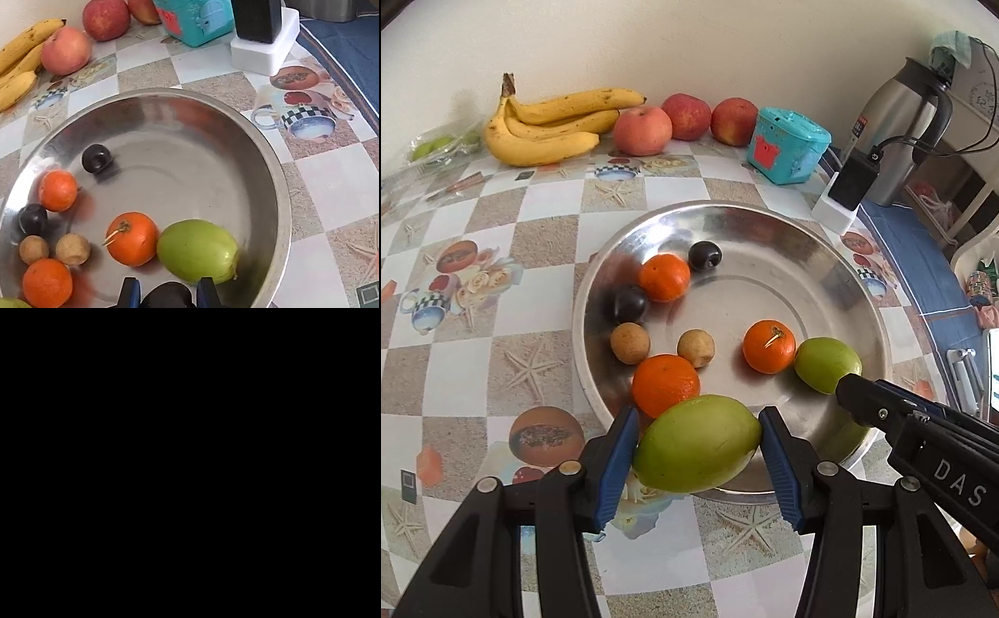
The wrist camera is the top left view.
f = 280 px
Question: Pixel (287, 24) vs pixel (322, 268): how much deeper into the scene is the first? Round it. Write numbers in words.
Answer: twelve centimetres

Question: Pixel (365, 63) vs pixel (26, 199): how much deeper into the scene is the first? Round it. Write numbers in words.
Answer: four centimetres

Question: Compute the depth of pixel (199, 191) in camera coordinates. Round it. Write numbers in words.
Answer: twenty-one centimetres

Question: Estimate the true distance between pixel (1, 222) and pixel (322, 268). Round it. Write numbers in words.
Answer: twenty-six centimetres

